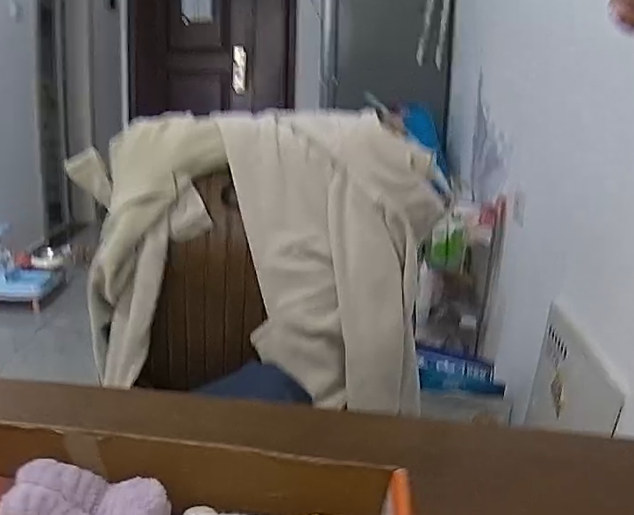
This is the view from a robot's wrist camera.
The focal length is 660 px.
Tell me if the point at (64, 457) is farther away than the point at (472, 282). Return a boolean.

false

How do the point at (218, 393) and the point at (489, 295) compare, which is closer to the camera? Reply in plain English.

Of the point at (218, 393) and the point at (489, 295), the camera is closer to the point at (218, 393).

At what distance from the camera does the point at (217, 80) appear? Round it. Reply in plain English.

The z-distance from the camera to the point at (217, 80) is 15 ft.

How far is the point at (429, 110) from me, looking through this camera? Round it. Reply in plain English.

Measured from the camera, the point at (429, 110) is 9 ft away.

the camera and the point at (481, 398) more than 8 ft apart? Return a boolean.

false

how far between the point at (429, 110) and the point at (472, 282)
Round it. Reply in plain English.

Between the point at (429, 110) and the point at (472, 282), the distance is 4 ft.

